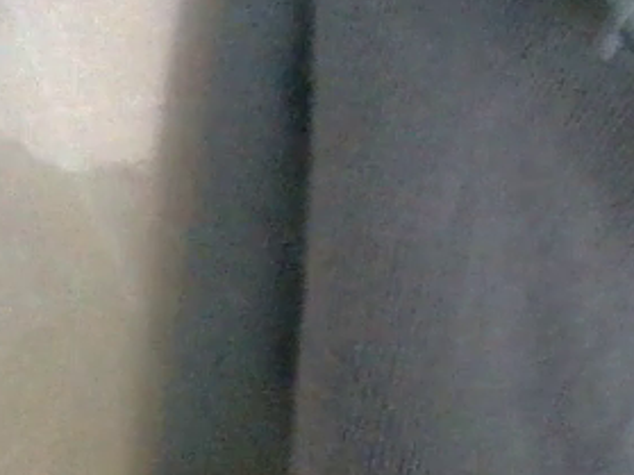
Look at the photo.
- the depth at pixel 169,235? Give it in cm.
- 8.3 centimetres
- From this vantage point, how far off is pixel 257,101? Give it in cm.
- 8.2 centimetres
- What's the depth to pixel 355,253? Give it in cm.
- 7.8 centimetres
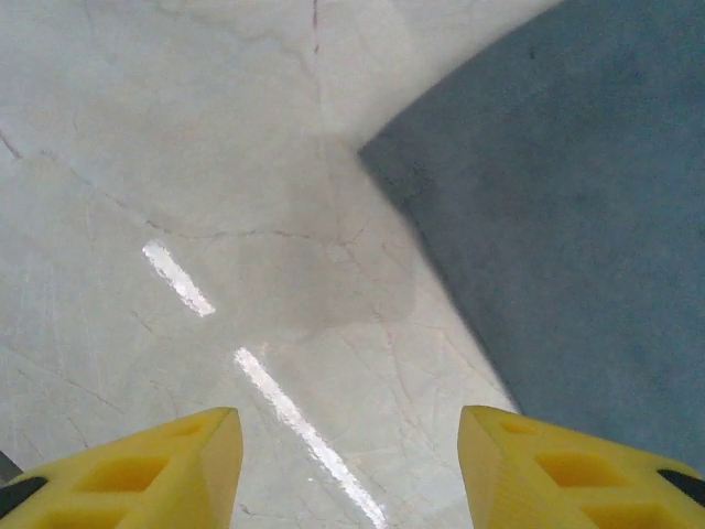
- the depth at pixel 161,410? Give it in cm.
- 15.7 centimetres
- From this vantage point, how far off is pixel 229,36? Give it in cm.
- 13.2 centimetres
- What's the depth to pixel 602,381? Give it in cm.
- 16.4 centimetres
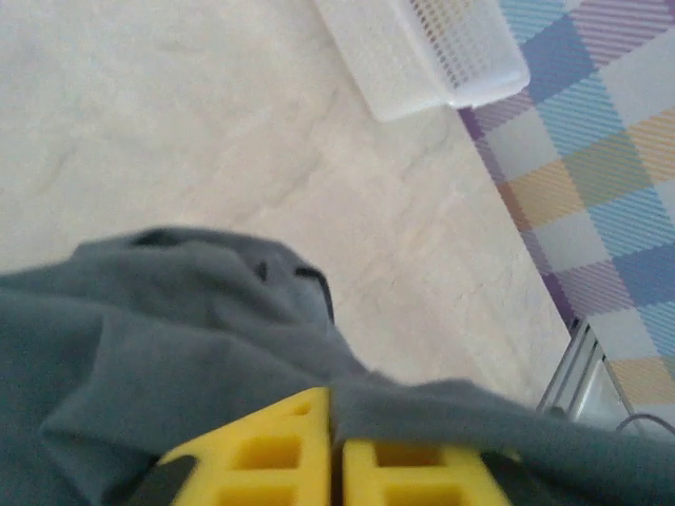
- the depth at pixel 369,397? Give it in cm.
- 7.8 centimetres
- From this vantage point, how far off is pixel 295,15? Give it in cm.
- 45.1 centimetres
- What's the depth to pixel 642,310? Give it in cm.
- 62.8 centimetres
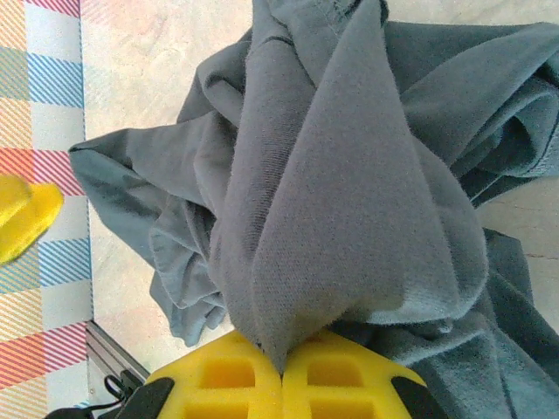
- the depth at pixel 375,258? Give it in cm.
- 6.9 centimetres
- From this vantage point, how far off is pixel 17,144? Give it in cm.
- 61.0 centimetres
- What's the depth to pixel 33,106? Give it in cm.
- 62.5 centimetres
